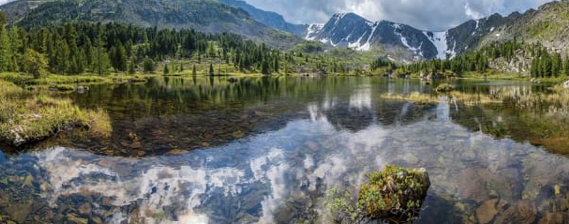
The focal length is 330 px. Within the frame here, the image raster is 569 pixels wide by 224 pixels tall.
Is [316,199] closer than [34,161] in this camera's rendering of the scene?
Yes

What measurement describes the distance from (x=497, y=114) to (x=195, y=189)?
130ft

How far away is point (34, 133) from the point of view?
24448 millimetres

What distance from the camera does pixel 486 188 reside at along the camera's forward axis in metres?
15.8

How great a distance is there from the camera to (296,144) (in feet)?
82.4

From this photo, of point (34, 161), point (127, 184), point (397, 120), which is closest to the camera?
point (127, 184)

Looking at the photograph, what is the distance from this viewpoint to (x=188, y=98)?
5911cm

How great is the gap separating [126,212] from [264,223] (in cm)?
561

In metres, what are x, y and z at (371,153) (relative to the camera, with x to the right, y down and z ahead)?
(6.08, 2.87, 22.52)

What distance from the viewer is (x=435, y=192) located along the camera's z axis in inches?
607

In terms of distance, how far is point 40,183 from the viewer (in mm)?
16183

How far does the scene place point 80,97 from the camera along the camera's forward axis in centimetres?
5682

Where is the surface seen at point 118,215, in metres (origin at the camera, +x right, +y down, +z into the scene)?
(-6.48, 4.04, 13.01)

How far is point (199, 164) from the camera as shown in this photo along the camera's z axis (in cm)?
1985

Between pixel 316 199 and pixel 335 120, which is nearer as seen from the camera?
pixel 316 199

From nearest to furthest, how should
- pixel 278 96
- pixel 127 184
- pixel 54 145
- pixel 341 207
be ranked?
1. pixel 341 207
2. pixel 127 184
3. pixel 54 145
4. pixel 278 96

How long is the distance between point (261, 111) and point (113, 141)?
21598mm

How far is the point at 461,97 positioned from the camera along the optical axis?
62.8 meters

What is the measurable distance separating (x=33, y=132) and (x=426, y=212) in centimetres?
2671

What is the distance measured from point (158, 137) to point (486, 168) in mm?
23564

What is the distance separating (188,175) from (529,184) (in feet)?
58.5

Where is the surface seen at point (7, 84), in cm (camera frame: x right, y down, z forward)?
(-5363, -524, 6512)

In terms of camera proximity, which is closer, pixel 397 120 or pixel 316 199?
pixel 316 199
